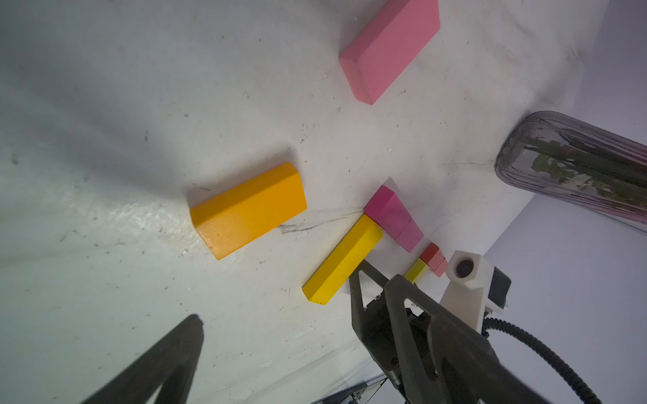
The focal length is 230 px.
**Please compare the spot at (474,326) and the orange block at (248,209) and say which is nearer to the camera. Use a full sentence.**
Looking at the spot at (474,326) and the orange block at (248,209), the camera sits closer to the orange block at (248,209).

**From the orange block at (248,209), how far is the spot at (320,70)? Roughly is fine. Use a full sentence.**
The orange block at (248,209) and the spot at (320,70) sit about 8 cm from each other.

**What's the difference between how far the spot at (339,294) is and how far the pink block at (388,45) is from the camera? Roughly is fine. Use a full sentence.**
The range offset of the spot at (339,294) beyond the pink block at (388,45) is 14 cm.

**the depth at the spot at (257,122)? Roughly is fine. Use a full sentence.**
The picture puts the spot at (257,122) at a depth of 12 cm.

**quick check: the spot at (577,297) or the spot at (320,70) closer to cam? Use a full sentence.**
Looking at the spot at (577,297) and the spot at (320,70), what sits nearer the lens is the spot at (320,70).

